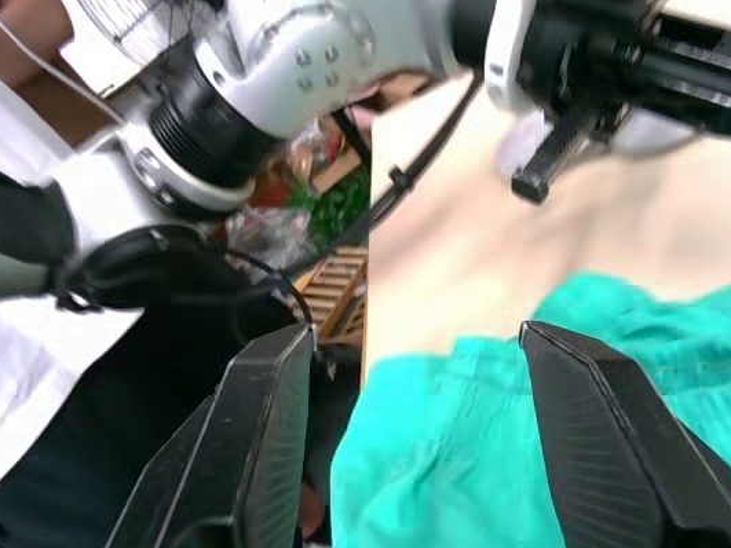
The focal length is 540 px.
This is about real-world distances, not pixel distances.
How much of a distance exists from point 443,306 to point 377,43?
154mm

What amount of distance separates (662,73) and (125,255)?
0.227m

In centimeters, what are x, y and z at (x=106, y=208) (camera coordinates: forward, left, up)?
(25.5, 12.0, 3.0)

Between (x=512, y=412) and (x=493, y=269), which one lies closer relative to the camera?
(x=512, y=412)

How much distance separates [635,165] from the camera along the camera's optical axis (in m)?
0.309

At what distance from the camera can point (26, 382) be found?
0.521m

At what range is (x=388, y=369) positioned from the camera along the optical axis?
0.250 meters

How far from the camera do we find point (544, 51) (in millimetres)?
172

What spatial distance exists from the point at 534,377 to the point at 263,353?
4.9 centimetres

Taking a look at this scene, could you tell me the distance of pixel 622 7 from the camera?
161 mm

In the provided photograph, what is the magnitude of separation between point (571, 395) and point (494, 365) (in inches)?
6.12

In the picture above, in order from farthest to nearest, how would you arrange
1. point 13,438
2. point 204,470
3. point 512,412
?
point 13,438 > point 512,412 > point 204,470

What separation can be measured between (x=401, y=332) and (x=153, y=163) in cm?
15.9

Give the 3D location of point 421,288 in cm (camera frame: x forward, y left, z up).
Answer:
(33.6, -3.5, -0.9)

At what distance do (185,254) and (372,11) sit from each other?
0.142 metres

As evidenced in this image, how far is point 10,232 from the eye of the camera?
240mm

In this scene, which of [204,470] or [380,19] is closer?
[204,470]

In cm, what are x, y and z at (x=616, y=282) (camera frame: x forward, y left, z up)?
(20.3, -9.7, -0.3)

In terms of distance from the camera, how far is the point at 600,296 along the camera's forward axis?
0.660 feet

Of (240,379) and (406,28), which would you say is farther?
(406,28)

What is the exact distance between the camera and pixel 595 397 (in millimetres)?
69

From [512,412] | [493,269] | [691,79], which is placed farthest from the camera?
[493,269]

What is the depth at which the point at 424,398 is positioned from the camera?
0.236 meters
